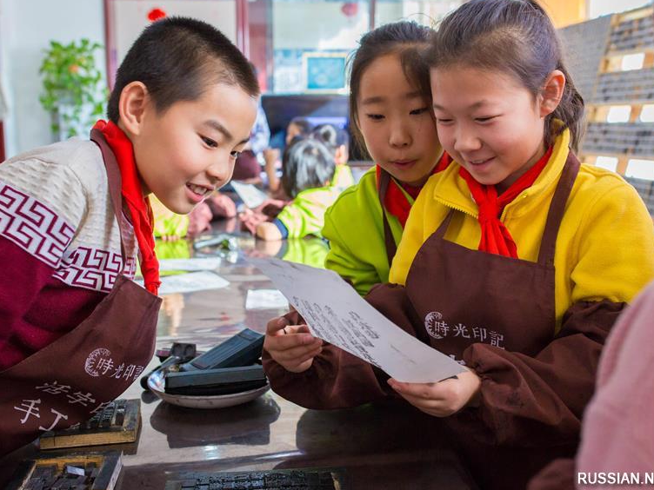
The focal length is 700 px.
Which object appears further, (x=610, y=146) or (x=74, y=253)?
(x=610, y=146)

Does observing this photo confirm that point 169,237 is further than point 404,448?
Yes

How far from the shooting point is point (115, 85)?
116 centimetres

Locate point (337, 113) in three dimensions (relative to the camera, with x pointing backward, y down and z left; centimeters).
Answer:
(-464, -88, -7)

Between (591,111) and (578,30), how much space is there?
47cm

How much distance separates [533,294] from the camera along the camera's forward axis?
0.93 meters

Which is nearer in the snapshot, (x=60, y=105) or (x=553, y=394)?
(x=553, y=394)

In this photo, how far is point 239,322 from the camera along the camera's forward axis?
153 cm

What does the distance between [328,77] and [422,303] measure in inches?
242

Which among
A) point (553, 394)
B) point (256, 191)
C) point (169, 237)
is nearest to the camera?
point (553, 394)

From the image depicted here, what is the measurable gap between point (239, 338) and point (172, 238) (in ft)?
5.09

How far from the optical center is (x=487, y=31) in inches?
39.2

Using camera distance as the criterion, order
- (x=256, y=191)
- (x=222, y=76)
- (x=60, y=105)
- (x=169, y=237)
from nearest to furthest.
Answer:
(x=222, y=76)
(x=169, y=237)
(x=256, y=191)
(x=60, y=105)

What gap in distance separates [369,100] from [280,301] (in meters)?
0.66

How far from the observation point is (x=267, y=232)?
265cm

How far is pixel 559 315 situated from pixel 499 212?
0.60 feet

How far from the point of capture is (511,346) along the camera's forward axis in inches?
37.3

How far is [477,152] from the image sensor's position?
3.33 ft

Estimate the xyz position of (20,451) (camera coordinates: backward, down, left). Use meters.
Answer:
(-0.98, 0.28, 0.42)

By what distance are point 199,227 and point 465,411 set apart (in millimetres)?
2177

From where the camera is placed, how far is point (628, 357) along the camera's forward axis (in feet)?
1.46

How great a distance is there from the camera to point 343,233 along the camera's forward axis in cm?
137

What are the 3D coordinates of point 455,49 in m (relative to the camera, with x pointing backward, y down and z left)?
(-1.00, -0.28, -0.18)
